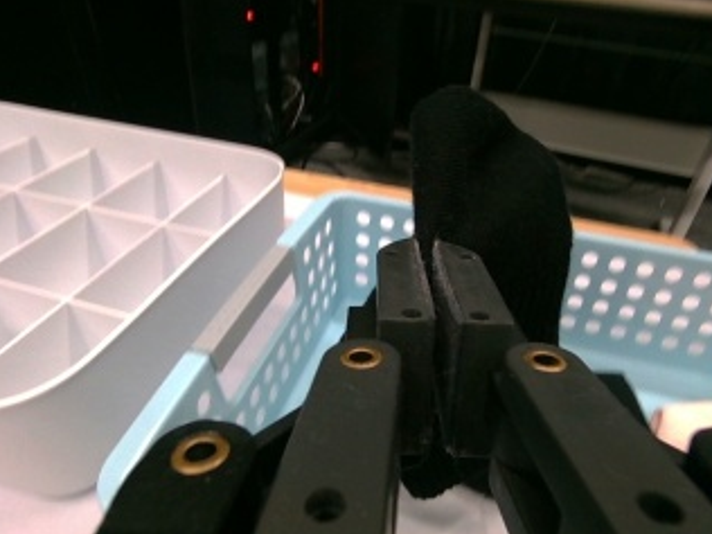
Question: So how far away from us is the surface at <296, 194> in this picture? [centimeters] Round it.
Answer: 49 centimeters.

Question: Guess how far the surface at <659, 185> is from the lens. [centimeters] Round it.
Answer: 183 centimeters.

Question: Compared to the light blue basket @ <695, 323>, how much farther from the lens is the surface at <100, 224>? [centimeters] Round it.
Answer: 7 centimeters.

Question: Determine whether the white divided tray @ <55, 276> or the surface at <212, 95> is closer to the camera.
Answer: The white divided tray @ <55, 276>.

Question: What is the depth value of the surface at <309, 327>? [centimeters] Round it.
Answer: 29 centimeters.

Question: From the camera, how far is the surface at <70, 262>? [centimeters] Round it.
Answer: 33 centimeters.

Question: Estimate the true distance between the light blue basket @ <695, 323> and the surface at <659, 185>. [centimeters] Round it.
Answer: 188 centimeters.

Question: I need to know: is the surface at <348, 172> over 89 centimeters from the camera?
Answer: Yes.

